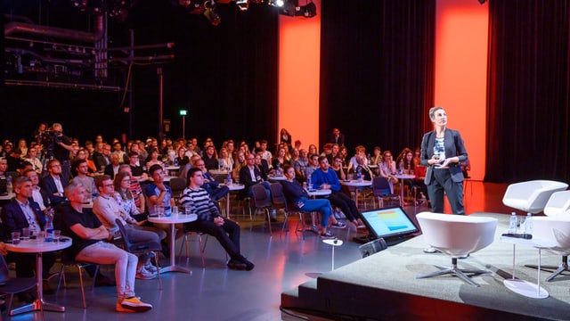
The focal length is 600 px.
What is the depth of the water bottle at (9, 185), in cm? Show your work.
Edges: (9, 175), (9, 195)
True span ~ 26.7 cm
Span in pixels = 195 - 175 = 20 px
Distance = focal length * true span / span in pixels = 600 * 26.7 / 20 = 801.0 cm
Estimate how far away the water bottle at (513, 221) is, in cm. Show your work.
Edges: (514, 212), (512, 233)
True span ~ 18.6 cm
Span in pixels = sqrt((514 - 512)**2 + (233 - 212)**2) = 21 px
Distance = focal length * true span / span in pixels = 600 * 18.6 / 21 = 531.4 cm
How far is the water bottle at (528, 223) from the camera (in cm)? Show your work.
Edges: (528, 213), (528, 234)
True span ~ 18.2 cm
Span in pixels = 234 - 213 = 21 px
Distance = focal length * true span / span in pixels = 600 * 18.2 / 21 = 520.0 cm
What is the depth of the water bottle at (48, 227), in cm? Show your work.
Edges: (49, 209), (50, 241)
True span ~ 29.8 cm
Span in pixels = sqrt((50 - 49)**2 + (241 - 209)**2) = 32 px
Distance = focal length * true span / span in pixels = 600 * 29.8 / 32 = 558.8 cm
